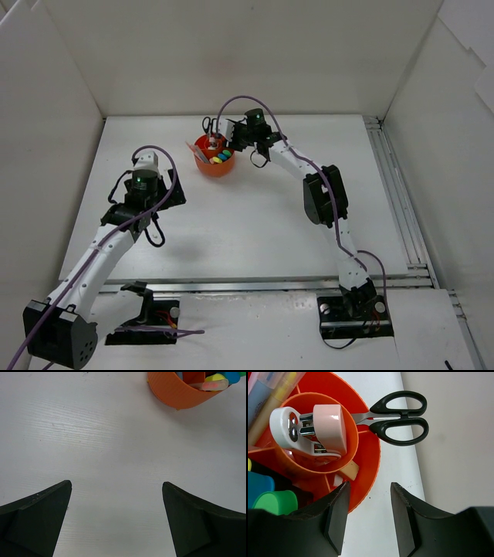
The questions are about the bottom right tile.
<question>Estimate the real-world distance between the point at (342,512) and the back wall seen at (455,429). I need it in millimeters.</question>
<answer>Just about 272 millimeters.</answer>
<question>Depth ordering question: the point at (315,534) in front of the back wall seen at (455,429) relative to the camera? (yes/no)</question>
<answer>Yes</answer>
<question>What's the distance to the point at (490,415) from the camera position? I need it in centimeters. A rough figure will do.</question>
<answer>It's roughly 24 centimeters from the lens.</answer>
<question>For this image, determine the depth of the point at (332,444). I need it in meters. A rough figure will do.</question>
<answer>0.10 meters or so.</answer>
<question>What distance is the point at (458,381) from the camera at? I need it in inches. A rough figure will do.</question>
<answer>That's 11 inches.</answer>
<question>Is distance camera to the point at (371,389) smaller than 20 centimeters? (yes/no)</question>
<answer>No</answer>
